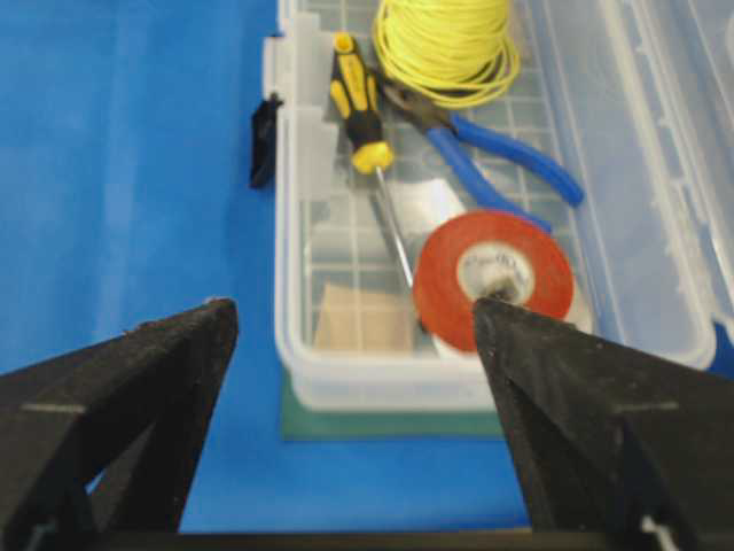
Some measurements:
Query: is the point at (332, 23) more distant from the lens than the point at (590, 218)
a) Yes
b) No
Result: a)
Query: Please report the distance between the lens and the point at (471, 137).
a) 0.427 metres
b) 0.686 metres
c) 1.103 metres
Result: a)
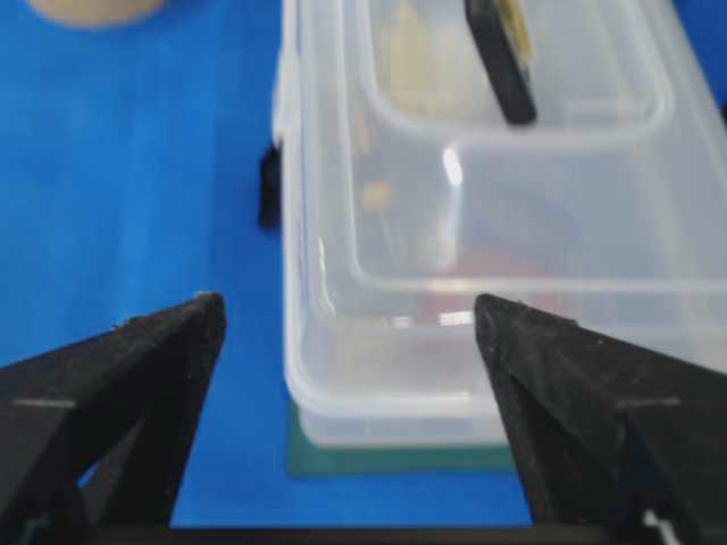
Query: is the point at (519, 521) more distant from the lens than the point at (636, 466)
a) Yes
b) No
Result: a)
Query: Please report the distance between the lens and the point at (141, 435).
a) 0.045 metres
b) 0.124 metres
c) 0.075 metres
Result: b)
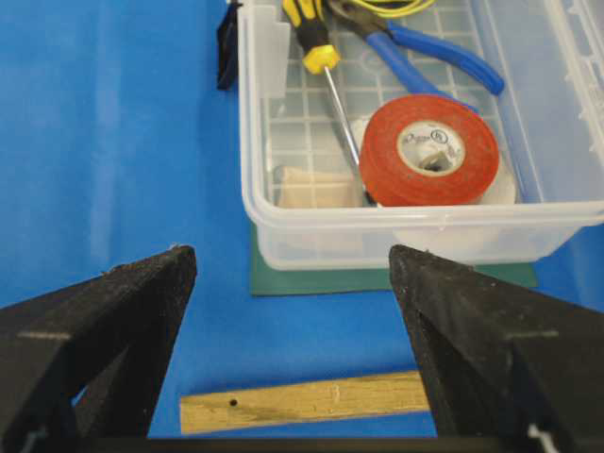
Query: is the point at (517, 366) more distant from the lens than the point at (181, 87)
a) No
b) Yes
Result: a)
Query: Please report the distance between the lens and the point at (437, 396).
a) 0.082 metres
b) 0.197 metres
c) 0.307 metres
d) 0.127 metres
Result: d)
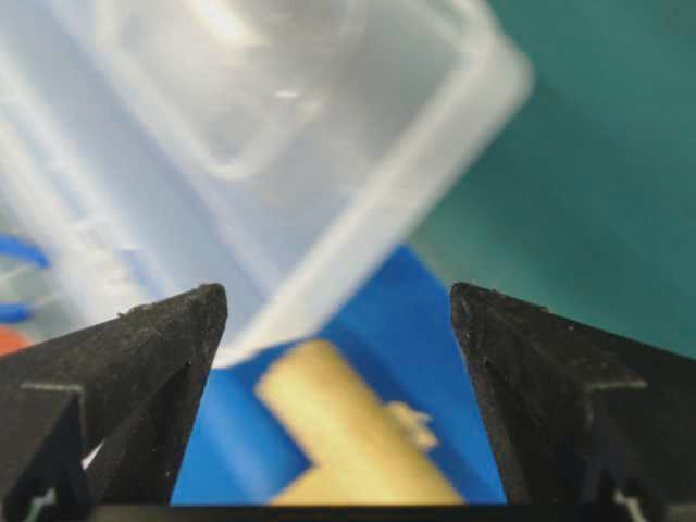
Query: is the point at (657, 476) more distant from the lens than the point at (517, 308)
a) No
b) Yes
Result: a)
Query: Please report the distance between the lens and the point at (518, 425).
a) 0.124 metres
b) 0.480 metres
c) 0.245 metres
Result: a)
